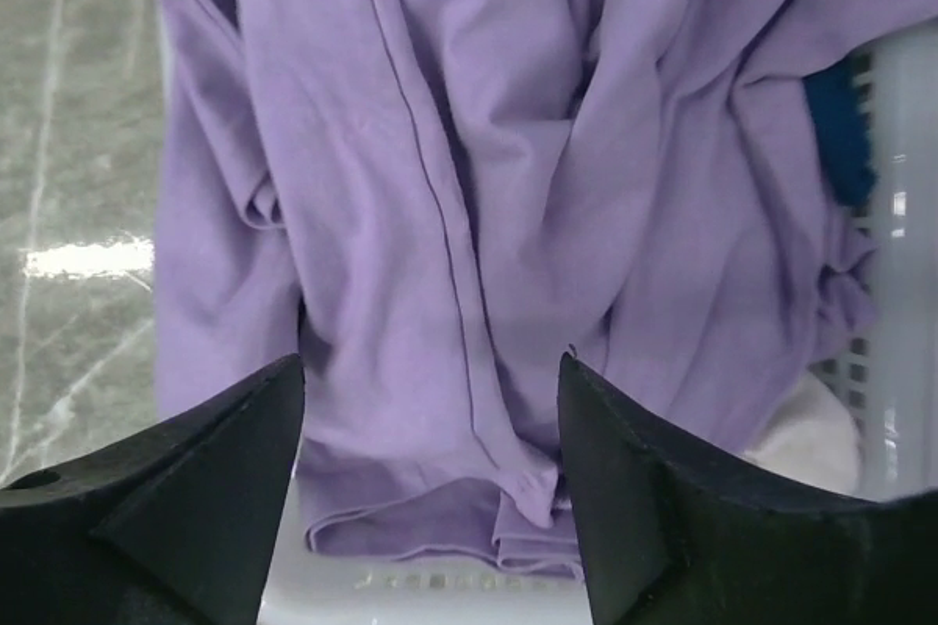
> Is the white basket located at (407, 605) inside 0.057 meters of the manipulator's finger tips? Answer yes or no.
no
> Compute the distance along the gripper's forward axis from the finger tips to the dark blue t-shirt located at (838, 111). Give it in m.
about 0.105 meters
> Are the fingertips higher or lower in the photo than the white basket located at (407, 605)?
higher
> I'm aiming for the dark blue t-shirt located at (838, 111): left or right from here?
right
